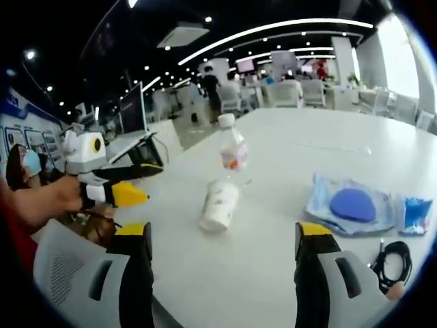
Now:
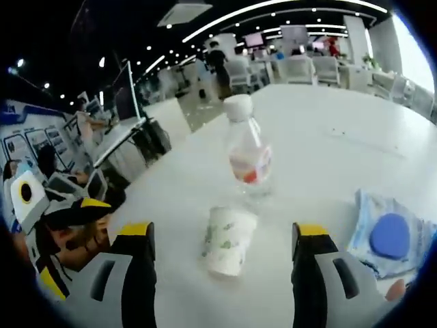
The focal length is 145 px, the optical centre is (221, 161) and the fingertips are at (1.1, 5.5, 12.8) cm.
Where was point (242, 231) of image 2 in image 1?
[229, 194]
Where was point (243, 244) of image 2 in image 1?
[231, 203]
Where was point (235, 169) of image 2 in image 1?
[224, 160]
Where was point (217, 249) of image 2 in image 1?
[211, 206]
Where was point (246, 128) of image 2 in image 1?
[231, 133]
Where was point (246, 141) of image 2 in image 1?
[231, 142]
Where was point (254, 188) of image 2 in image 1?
[236, 173]
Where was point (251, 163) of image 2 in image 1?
[234, 154]
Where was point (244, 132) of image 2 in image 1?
[229, 136]
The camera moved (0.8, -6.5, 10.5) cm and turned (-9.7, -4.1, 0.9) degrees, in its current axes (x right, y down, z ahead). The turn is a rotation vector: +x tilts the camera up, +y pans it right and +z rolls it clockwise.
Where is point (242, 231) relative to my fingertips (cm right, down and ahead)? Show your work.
Same point in image 1: (229, 194)
Lens distortion: too large to triangulate
Estimated depth ≈ 15.5 cm
Right of the camera ≈ 2.4 cm
Down from the camera ≈ 8.3 cm
Offset = (right, down, depth) - fingertips = (2.4, 8.3, 15.5) - (1.1, 5.5, 12.8) = (1.3, 2.8, 2.7) cm
Between the fingers? no
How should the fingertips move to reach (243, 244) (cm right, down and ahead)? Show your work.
Same point in image 1: (231, 203)
Lens distortion: too large to triangulate
Estimated depth ≈ 14.9 cm
Right of the camera ≈ 2.6 cm
Down from the camera ≈ 9.7 cm
Offset = (right, down, depth) - fingertips = (2.6, 9.7, 14.9) - (1.1, 5.5, 12.8) = (1.5, 4.2, 2.1) cm
Between the fingers? no
